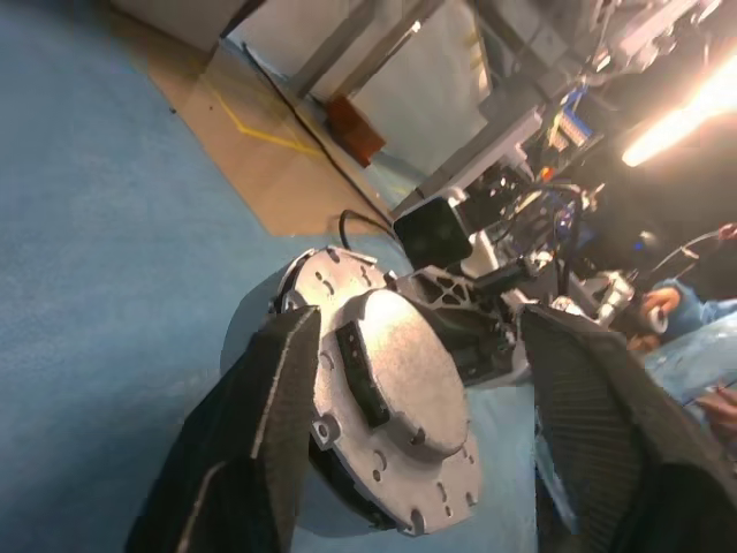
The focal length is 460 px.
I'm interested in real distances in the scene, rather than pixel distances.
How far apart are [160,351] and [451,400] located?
144 millimetres

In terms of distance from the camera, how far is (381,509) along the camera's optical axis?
0.362 feet

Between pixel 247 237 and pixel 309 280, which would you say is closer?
pixel 309 280

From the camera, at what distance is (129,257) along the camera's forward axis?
24.4cm

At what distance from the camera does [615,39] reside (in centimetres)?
70.3

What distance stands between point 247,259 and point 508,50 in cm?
63.9

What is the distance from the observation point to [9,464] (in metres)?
0.140

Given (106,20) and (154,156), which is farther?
(106,20)

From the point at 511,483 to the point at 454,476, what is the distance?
1.017ft

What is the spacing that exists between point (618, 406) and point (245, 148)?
48.3cm

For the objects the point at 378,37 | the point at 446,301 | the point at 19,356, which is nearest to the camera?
the point at 19,356

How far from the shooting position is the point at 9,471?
0.455 ft

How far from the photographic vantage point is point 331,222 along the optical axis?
0.528 m

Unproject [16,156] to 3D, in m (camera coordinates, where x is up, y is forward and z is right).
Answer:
(0.066, 0.233, -0.185)

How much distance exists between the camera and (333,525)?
120 mm

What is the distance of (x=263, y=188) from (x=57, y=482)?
343 mm

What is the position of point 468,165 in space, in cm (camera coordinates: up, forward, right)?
(19.9, 77.4, 16.3)

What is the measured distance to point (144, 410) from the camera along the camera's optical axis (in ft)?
0.618

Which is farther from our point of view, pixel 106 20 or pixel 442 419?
pixel 106 20

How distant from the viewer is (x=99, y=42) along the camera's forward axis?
1.310 feet

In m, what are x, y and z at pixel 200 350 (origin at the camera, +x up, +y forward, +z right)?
(-0.036, 0.238, -0.090)

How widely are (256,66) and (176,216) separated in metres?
0.603

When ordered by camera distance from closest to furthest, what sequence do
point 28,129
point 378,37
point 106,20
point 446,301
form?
1. point 446,301
2. point 28,129
3. point 106,20
4. point 378,37
